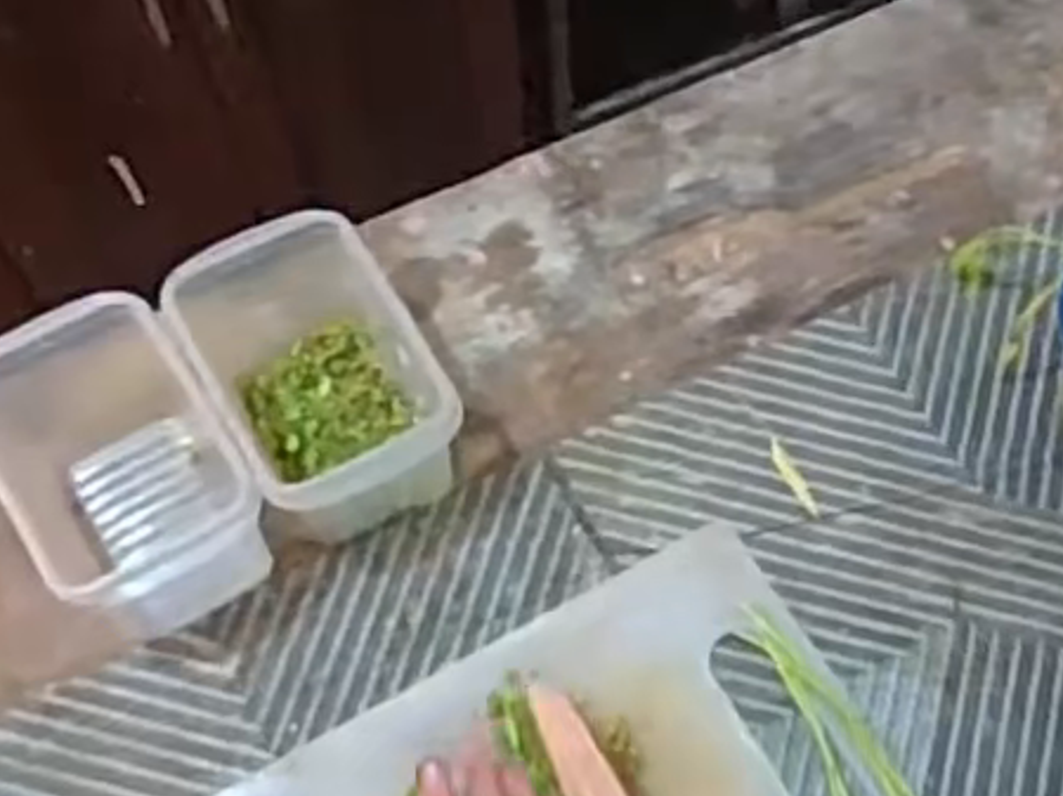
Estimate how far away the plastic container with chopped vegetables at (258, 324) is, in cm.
73.4
